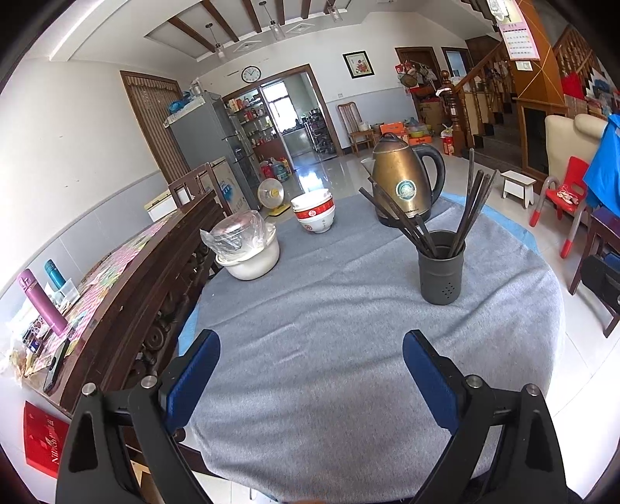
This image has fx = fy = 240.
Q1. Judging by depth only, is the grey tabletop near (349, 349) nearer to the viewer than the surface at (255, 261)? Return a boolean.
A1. True

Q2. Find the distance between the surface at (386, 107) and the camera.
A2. 3803 mm.

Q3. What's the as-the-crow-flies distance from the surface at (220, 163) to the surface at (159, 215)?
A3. 926 mm.

